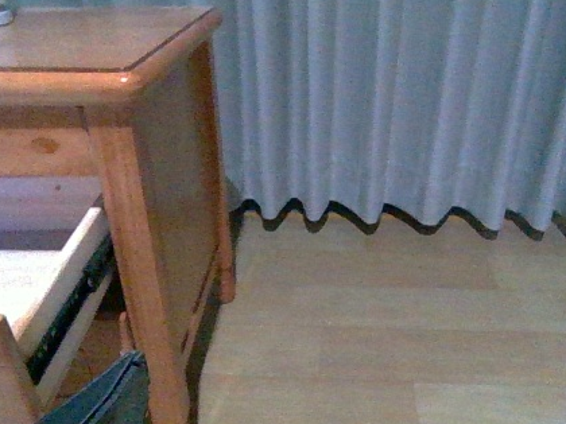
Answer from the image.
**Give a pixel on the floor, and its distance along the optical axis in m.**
column 427, row 380, 0.806 metres

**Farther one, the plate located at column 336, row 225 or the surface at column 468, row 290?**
This photo doesn't show any plate.

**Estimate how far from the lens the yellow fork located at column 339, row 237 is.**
I can't tell, because I don't see any yellow fork.

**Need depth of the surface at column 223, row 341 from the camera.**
About 0.908 metres.

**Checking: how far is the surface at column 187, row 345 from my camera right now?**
About 0.669 metres.

